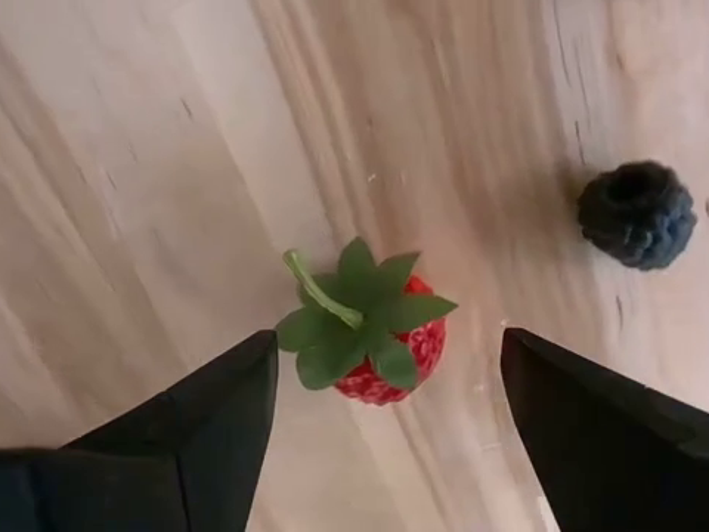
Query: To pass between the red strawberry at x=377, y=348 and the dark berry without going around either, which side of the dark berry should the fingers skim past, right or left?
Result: left
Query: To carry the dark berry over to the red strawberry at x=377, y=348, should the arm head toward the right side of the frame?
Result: no
